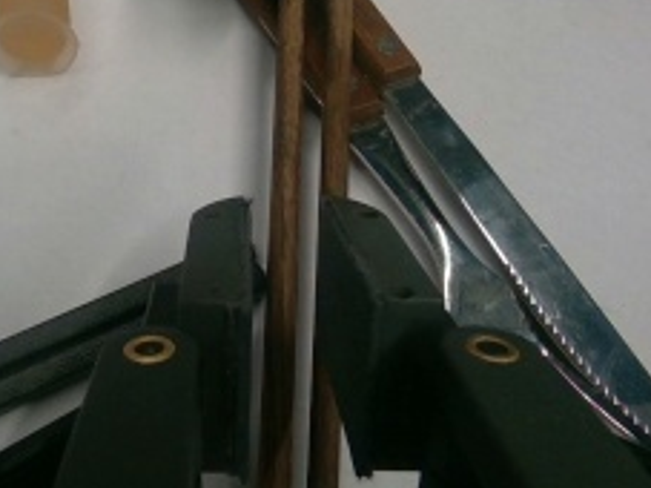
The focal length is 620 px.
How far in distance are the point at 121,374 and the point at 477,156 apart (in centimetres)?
11.9

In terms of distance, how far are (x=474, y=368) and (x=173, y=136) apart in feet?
0.331

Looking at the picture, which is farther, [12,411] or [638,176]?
[638,176]

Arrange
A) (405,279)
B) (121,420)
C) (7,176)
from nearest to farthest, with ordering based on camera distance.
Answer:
(121,420)
(405,279)
(7,176)

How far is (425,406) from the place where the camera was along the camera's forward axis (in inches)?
2.97

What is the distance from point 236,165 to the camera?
0.483 feet

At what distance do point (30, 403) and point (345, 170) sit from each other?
0.270 feet

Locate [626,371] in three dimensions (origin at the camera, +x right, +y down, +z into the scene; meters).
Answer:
(0.062, 0.027, 0.144)

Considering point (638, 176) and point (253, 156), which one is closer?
point (253, 156)

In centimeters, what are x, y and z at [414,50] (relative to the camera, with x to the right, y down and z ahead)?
(2.5, -5.5, 18.1)

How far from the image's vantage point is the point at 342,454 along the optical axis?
114 mm

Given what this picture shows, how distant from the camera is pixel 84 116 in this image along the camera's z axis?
142 millimetres

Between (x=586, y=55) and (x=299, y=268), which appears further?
(x=586, y=55)

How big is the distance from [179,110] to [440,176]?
0.066m

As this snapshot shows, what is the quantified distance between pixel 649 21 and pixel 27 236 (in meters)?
0.201

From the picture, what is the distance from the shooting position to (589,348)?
14.4cm

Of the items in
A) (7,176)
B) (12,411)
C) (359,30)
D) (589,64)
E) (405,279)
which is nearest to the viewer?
(405,279)

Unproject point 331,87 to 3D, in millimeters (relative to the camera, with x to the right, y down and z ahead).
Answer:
(1, -38, 152)

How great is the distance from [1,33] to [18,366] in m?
0.075

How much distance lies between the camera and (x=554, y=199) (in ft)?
0.553

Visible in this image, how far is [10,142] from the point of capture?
13.3cm

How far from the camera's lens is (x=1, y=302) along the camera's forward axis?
11.8 cm

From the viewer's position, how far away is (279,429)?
0.339ft
